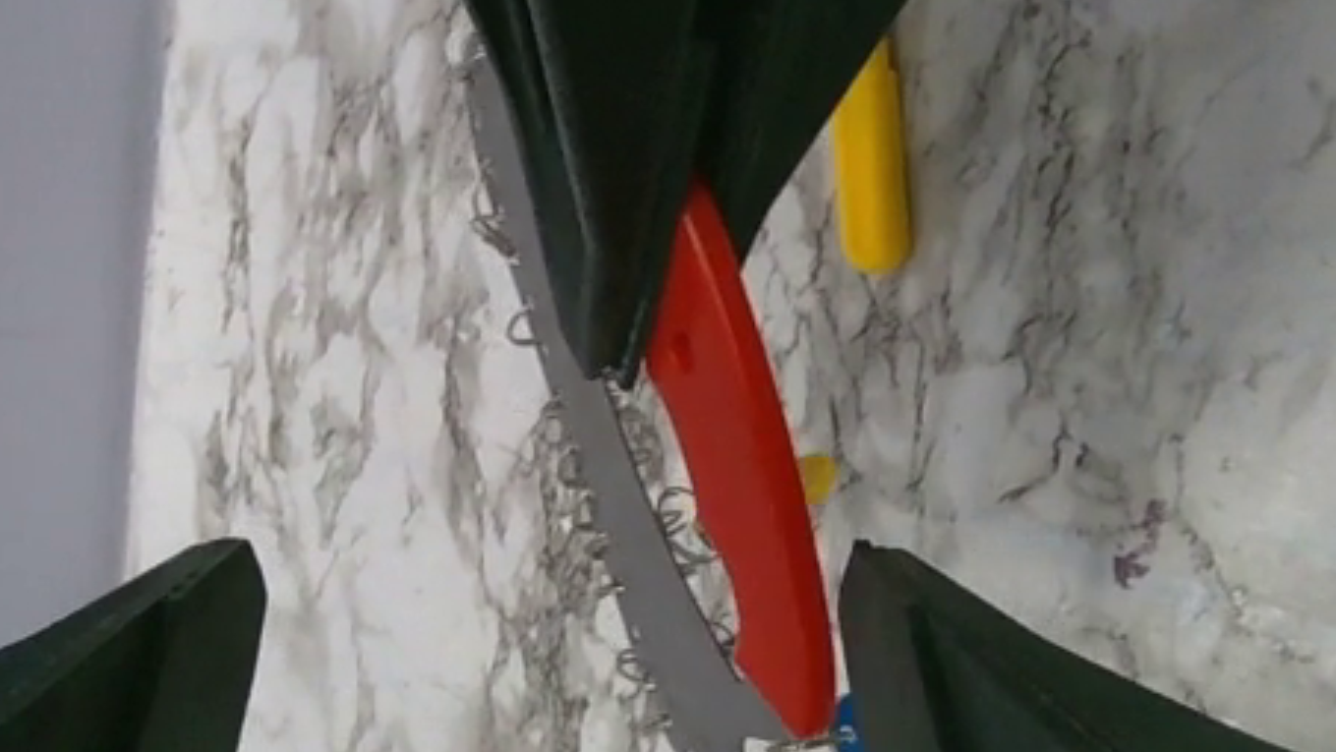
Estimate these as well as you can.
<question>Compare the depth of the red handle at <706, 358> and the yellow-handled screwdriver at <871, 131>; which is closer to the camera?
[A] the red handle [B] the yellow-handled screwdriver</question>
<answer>A</answer>
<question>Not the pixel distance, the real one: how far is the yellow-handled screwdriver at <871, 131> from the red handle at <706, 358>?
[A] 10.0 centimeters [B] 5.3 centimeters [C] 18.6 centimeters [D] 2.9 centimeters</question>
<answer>C</answer>
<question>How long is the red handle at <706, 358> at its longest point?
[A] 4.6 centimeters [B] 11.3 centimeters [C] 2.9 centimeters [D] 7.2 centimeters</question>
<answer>D</answer>
